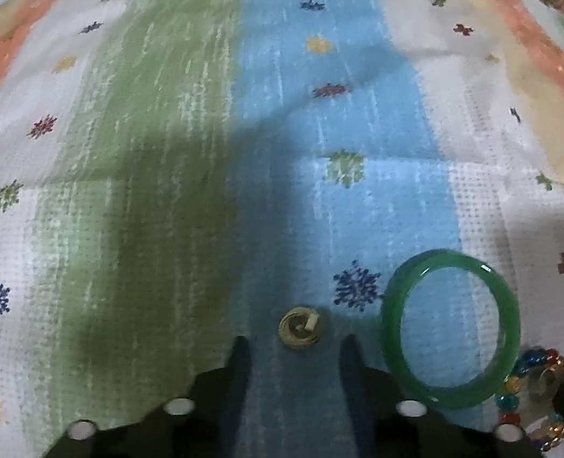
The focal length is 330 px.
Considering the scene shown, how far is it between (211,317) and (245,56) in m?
0.163

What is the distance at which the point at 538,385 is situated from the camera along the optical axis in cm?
12.0

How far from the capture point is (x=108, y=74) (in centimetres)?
18.8

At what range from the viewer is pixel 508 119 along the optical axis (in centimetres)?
18.8

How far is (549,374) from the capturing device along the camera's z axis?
4.77 inches

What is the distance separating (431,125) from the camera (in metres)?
0.177

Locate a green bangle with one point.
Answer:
[450, 335]

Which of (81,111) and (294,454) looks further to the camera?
(81,111)

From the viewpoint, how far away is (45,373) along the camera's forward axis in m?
0.112

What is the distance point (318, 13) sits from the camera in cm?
22.4

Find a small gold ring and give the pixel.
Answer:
(300,333)

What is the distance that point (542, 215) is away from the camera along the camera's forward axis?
0.159 m

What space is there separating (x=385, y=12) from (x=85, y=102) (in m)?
0.245

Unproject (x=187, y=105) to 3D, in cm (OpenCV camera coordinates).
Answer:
(-5.4, -7.2, 17.6)

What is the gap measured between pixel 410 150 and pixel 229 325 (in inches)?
5.09

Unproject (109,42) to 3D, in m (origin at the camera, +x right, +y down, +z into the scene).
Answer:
(-0.134, -0.149, 0.203)

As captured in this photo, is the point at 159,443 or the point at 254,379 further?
the point at 254,379

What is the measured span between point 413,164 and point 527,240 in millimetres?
81
